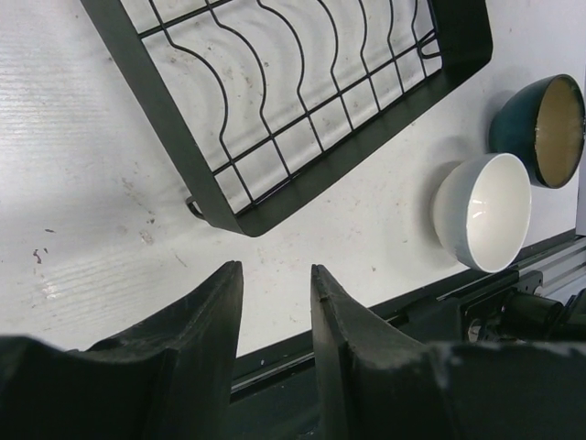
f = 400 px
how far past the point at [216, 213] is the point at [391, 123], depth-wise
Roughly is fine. Roughly 9 cm.
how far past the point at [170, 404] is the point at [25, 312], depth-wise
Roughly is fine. Roughly 16 cm.
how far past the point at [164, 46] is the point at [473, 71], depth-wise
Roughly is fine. Roughly 9 cm.
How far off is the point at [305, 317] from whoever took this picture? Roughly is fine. Roughly 35 cm.
